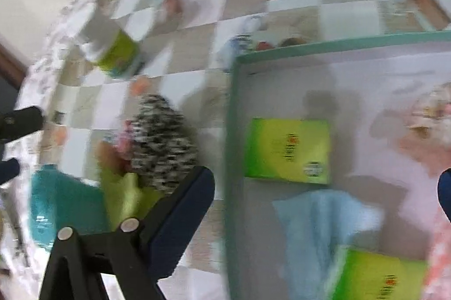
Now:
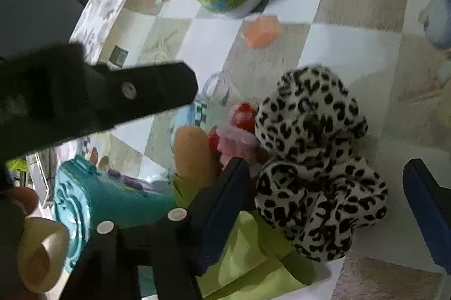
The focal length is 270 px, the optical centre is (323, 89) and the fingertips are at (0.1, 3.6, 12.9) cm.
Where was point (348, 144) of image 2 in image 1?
[176, 132]
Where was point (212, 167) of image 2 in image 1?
[118, 163]
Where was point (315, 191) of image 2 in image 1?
[157, 154]
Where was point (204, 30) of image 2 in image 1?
[109, 90]
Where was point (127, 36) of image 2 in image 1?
[62, 103]
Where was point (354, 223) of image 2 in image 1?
[177, 167]
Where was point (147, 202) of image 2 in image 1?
[86, 187]
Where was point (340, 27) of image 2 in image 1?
[178, 73]
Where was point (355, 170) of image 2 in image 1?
[179, 143]
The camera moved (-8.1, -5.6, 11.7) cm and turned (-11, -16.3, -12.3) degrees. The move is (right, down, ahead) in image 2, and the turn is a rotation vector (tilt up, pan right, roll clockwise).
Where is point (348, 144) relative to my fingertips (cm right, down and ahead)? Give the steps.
Match in image 1: (176, 132)
Lens distortion: large, but it has little effect on this depth
With the camera's turn undone = (176, 132) rotated by (11, 16.3, 12.3) degrees = (264, 57)
Disparity in y = 57 − 144 = -87 px
Pixels from centre = 57 − 89 = -32 px
Depth = (focal length × move down − pixels from centre × move ahead) / disparity = (270 × (-5.6) − (-32) × 11.7) / (-87) = (-1512 − (-374.4)) / (-87) = -1137.6 / (-87) = 13.1 cm
Right of the camera = (x − centre x) × depth / focal length = (348 − 323) × 13.1 / 270 = 1.2 cm
Down from the camera = (y − centre y) × depth / focal length = (144 − 89) × 13.1 / 270 = 2.7 cm
From the fingertips = (right, down, depth) − fingertips = (1.2, 2.7, 13.1) − (0.1, 3.6, 12.9) = (1.1, -0.9, 0.2) cm
Is that point where the fingertips would close? yes
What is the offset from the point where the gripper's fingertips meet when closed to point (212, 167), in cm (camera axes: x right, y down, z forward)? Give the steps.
Match in image 1: (118, 163)
Lens distortion: large, but it has little effect on this depth
With the camera's turn undone = (118, 163) rotated by (11, 16.3, 12.3) degrees = (218, 73)
Disparity in y = 73 − 167 = -94 px
Pixels from centre = 73 − 89 = -16 px
Depth = (focal length × move down − pixels from centre × move ahead) / disparity = (270 × (-5.6) − (-16) × 11.7) / (-94) = (-1512 − (-187.2)) / (-94) = -1324.8 / (-94) = 14.1 cm
Right of the camera ≈ -6.3 cm
Down from the camera ≈ 4.5 cm
From the fingertips = (right, down, depth) − fingertips = (-6.3, 4.5, 14.1) − (0.1, 3.6, 12.9) = (-6.4, 0.9, 1.2) cm
Is that point where the fingertips would close? no
